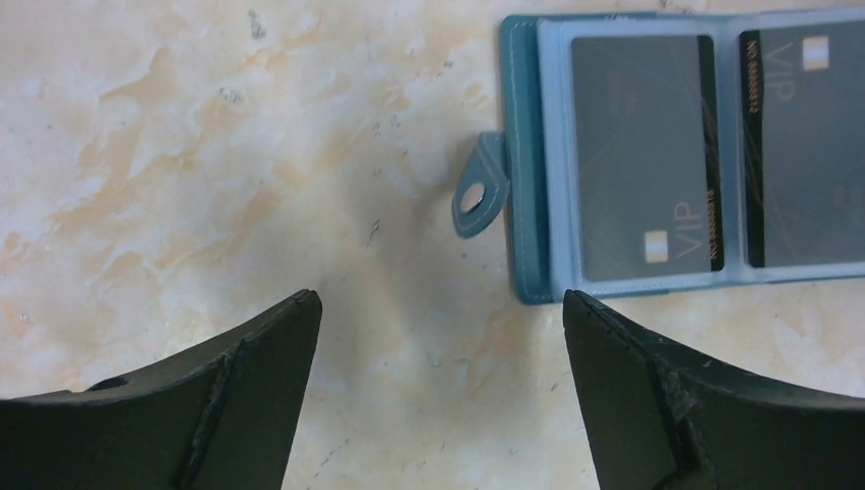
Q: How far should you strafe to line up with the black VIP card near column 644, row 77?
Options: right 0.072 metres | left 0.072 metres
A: right 0.072 metres
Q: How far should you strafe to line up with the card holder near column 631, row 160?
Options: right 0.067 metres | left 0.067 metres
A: right 0.067 metres
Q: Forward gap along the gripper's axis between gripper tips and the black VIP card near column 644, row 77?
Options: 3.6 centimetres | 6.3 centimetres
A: 6.3 centimetres
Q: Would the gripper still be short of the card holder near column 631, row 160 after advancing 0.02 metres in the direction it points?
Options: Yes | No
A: Yes
